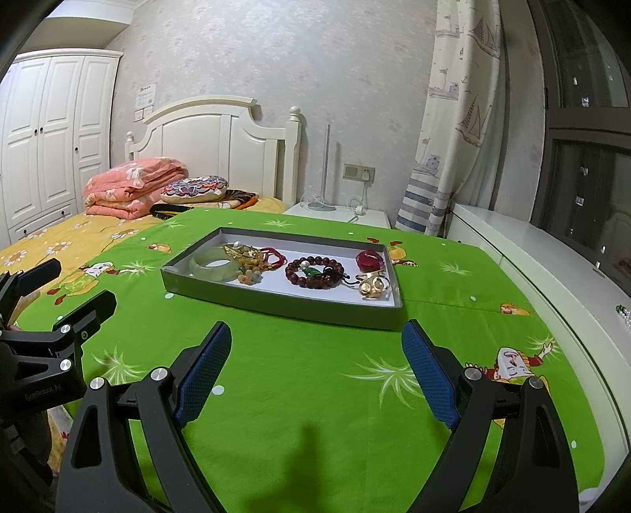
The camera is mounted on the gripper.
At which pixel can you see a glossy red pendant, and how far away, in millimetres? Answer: (368, 259), 349 millimetres
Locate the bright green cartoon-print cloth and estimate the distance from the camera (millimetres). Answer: (315, 379), 186 millimetres
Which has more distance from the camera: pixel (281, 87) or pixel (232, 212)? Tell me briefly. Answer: Pixel (281, 87) sits farther back.
